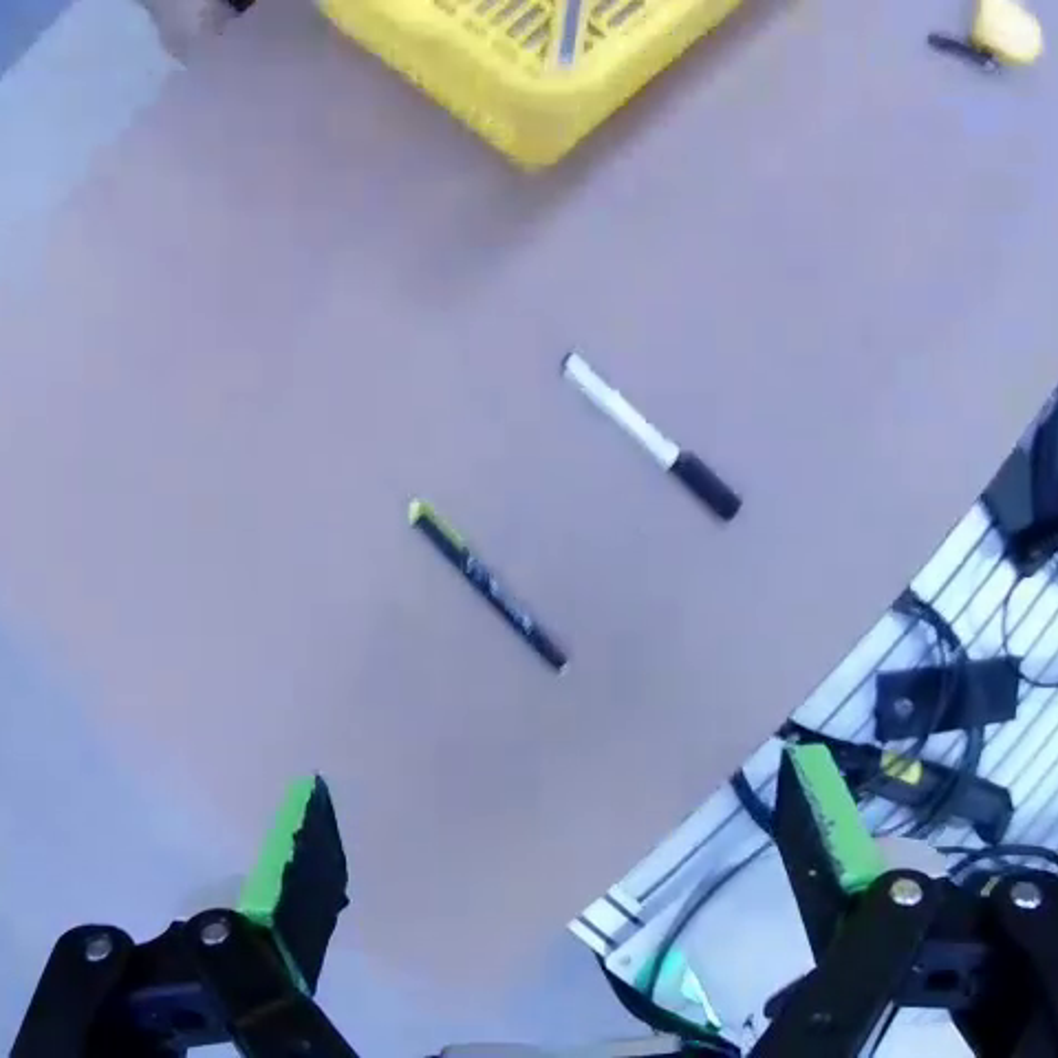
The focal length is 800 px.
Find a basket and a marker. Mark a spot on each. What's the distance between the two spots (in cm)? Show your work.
Basket: pixel (492, 60), depth ~ 27.0 cm
Marker: pixel (684, 463), depth ~ 46.3 cm
Difference in the image plane ~ 17.9 cm
Depth difference = 46.3 - 27.0 = 19.3 cm
Straight-line distance = sqrt(difference in the image plane**2 + depth difference**2) = sqrt(17.9**2 + 19.3**2) = 26.3 cm
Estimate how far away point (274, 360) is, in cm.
46.6
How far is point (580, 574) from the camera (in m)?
0.471
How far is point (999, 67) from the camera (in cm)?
44.7
